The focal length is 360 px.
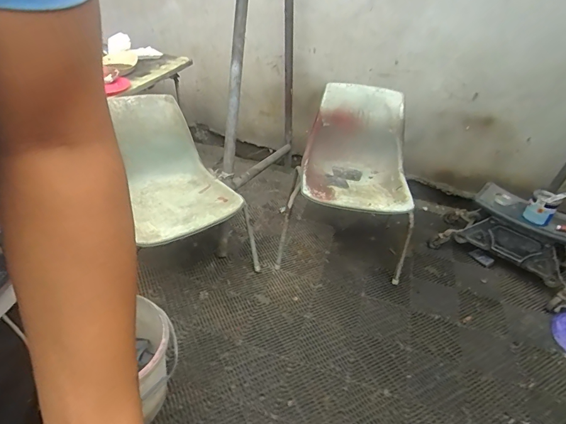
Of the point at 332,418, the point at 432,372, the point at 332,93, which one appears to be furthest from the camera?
the point at 332,93

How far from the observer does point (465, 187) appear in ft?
6.94

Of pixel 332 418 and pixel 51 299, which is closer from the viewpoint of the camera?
pixel 51 299

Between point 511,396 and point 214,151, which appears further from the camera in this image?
point 214,151

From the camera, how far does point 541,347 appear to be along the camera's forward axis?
54.12 inches

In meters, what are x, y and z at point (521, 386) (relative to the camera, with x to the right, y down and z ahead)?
(0.842, 0.618, 1.247)

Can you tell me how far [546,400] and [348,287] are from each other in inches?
30.11

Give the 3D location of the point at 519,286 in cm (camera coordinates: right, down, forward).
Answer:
(108.8, 34.2, 162.5)

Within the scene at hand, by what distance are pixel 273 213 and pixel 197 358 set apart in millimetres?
866

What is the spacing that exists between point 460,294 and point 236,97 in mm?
1292

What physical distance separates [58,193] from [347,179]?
141.4cm

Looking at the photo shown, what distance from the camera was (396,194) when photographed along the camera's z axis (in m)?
1.48

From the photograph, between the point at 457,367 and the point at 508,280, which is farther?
the point at 508,280

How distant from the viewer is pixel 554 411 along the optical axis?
116.6cm

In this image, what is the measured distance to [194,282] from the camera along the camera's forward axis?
4.934 ft

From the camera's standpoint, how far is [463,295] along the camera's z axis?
5.132 ft

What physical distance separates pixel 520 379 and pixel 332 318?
69.5 cm

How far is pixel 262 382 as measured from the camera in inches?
47.07

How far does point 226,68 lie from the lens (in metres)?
2.23

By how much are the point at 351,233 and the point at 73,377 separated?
1.66 meters

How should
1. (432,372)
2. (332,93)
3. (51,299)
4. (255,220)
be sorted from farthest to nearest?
1. (255,220)
2. (332,93)
3. (432,372)
4. (51,299)

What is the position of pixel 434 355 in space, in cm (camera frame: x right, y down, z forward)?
(56.6, 53.9, 132.4)

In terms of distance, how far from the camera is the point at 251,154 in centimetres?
257.6
